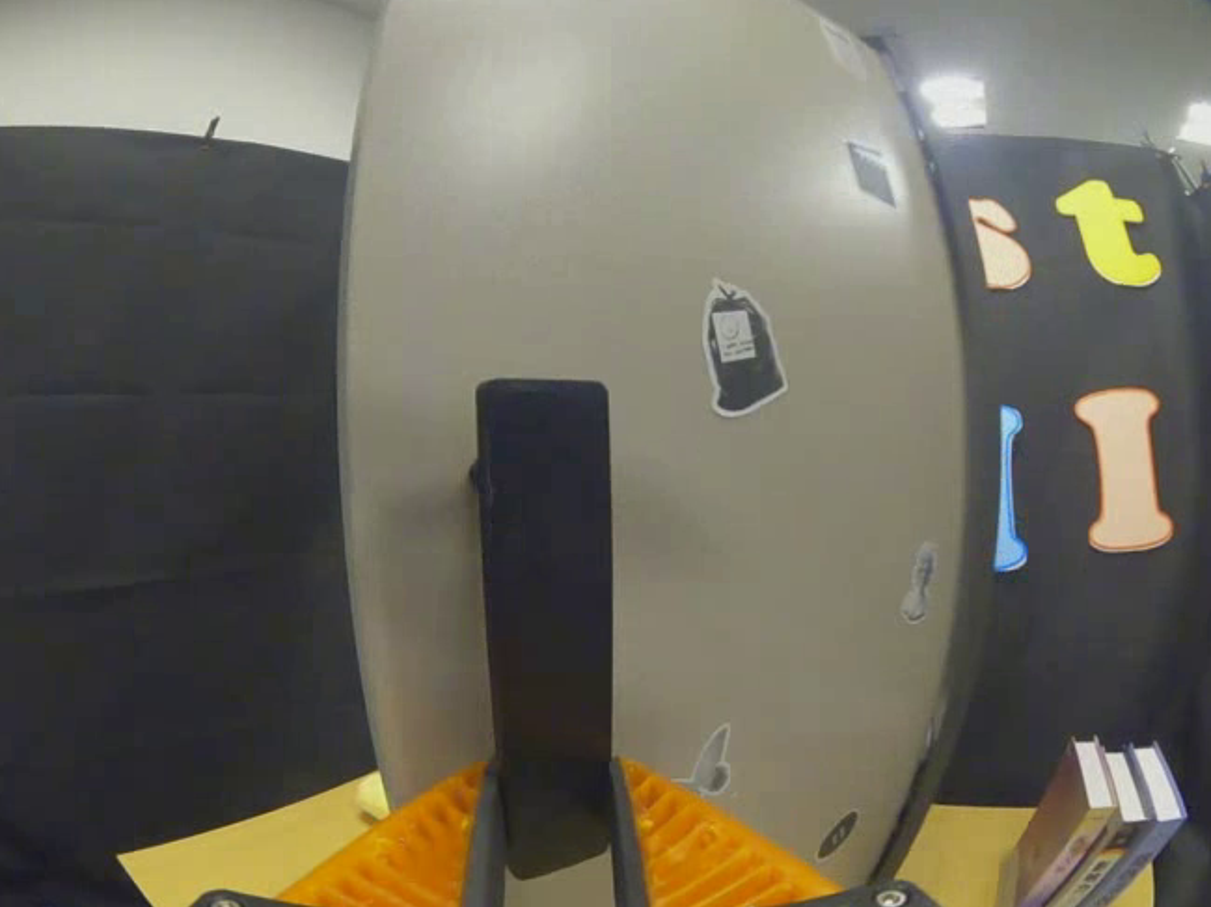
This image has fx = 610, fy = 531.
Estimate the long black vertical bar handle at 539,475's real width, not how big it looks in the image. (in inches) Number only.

1.1

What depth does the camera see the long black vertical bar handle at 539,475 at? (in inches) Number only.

5.2

